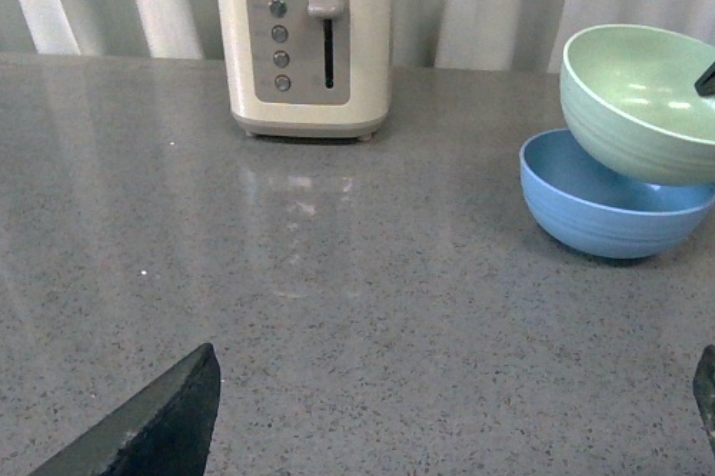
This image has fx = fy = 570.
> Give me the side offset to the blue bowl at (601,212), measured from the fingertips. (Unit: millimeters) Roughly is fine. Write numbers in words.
Right: one hundred fourteen millimetres
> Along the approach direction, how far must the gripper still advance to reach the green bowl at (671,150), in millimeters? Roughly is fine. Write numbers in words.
Two hundred twenty-seven millimetres
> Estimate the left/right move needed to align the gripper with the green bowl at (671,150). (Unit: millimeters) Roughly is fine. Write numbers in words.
Right: one hundred forty-six millimetres
